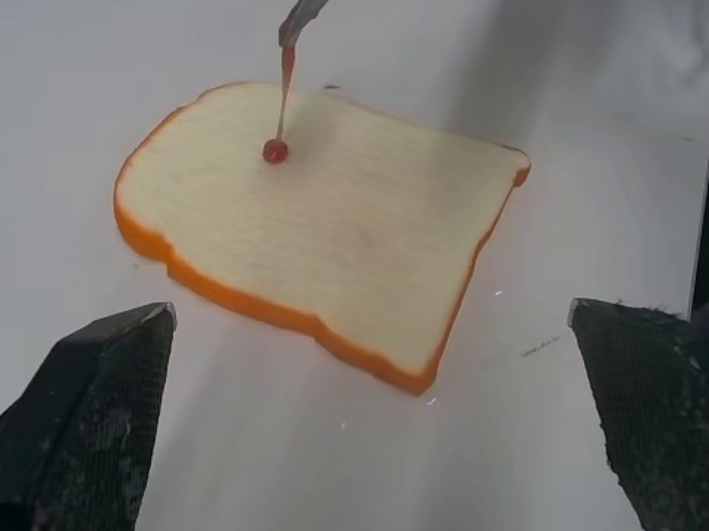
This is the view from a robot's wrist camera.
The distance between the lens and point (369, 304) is 0.19 metres.
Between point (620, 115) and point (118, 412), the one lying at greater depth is point (620, 115).
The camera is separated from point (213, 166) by 0.22 metres.
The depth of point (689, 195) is 0.23 metres.
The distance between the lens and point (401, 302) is 0.19 metres.
